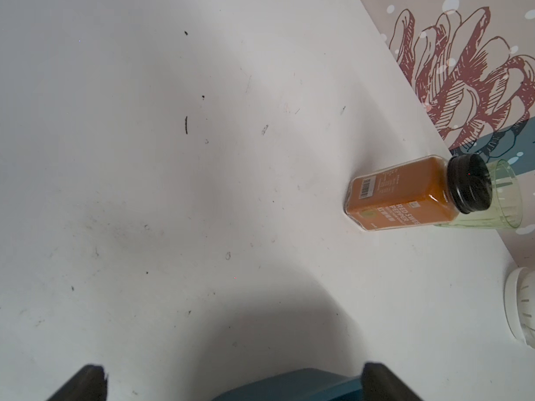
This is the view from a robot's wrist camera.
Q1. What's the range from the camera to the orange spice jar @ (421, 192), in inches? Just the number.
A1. 9.3

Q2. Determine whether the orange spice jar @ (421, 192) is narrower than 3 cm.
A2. No.

